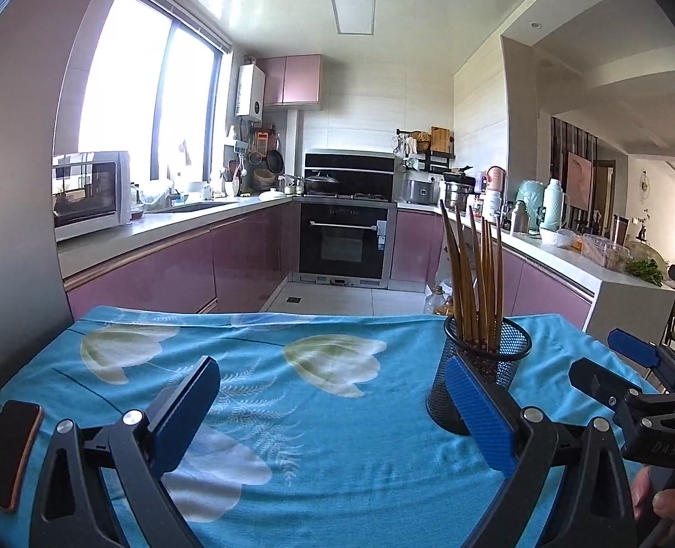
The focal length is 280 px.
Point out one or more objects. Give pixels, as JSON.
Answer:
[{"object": "phone", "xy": [9, 453]}]

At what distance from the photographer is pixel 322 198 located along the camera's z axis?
2.376 m

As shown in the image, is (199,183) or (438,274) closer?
(199,183)

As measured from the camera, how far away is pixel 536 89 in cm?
129.7

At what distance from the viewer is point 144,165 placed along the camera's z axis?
1346mm

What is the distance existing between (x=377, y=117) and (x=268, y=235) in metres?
1.788

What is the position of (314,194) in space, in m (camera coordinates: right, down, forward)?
(-0.205, -0.725, 2.509)

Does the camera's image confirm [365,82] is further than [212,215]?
Yes

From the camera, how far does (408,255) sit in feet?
8.079

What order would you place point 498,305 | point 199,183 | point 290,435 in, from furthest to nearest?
1. point 199,183
2. point 498,305
3. point 290,435

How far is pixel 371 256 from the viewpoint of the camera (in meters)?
2.501

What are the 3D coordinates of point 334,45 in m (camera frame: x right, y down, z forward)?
(-0.010, -2.141, 1.991)

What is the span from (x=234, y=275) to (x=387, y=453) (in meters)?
1.316

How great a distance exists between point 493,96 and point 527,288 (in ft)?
5.279

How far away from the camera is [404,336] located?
0.398 m

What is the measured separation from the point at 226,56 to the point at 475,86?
221.2cm

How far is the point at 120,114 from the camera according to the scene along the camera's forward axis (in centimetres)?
99.9

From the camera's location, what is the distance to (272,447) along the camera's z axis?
206mm
